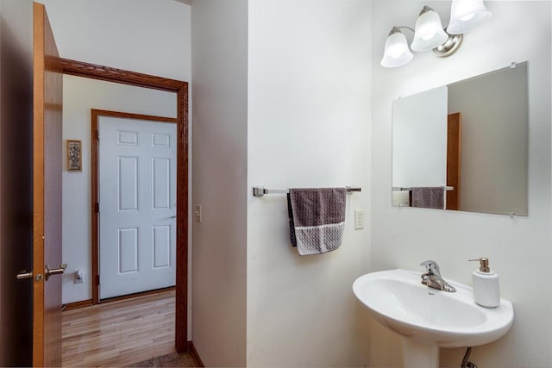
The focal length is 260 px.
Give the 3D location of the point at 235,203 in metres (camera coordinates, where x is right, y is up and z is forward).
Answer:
(-0.20, -0.10, 1.31)

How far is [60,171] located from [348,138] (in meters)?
1.65

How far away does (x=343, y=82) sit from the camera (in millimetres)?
1515

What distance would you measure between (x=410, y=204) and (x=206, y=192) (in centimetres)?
123

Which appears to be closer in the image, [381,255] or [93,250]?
[381,255]

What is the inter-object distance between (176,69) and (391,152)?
65.1 inches

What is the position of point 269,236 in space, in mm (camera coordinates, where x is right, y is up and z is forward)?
(-31, -255, 1274)

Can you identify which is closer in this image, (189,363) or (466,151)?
(466,151)

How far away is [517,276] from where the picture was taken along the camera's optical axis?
102cm

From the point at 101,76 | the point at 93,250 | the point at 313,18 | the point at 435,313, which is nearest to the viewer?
the point at 435,313

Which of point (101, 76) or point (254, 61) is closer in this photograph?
point (254, 61)

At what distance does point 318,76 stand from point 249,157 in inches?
24.2

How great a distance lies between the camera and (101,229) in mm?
2781

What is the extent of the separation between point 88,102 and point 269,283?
2.71 meters

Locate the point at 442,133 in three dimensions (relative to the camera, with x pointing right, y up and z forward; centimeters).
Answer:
(81, 25, 128)

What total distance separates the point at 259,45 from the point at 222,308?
4.53 feet

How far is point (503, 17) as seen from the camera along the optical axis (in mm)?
1053

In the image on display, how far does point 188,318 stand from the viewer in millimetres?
2070

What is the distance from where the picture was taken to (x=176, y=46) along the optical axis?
79.0 inches

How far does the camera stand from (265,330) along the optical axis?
126cm

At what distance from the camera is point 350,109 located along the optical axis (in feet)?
5.06

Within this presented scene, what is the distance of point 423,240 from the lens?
1.35m

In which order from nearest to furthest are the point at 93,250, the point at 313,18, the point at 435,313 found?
the point at 435,313 < the point at 313,18 < the point at 93,250
